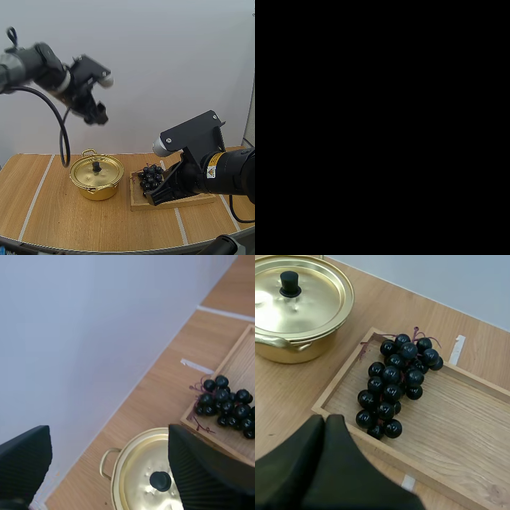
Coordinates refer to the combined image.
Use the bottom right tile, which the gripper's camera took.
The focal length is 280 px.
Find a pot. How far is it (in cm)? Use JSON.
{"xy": [287, 313], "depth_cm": 34.3}
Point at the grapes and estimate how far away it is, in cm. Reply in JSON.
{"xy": [396, 379], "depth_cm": 32.3}
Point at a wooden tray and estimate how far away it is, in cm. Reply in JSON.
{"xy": [478, 448], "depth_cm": 33.1}
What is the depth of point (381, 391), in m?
0.320
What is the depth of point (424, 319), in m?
0.479
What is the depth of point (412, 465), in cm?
29.4
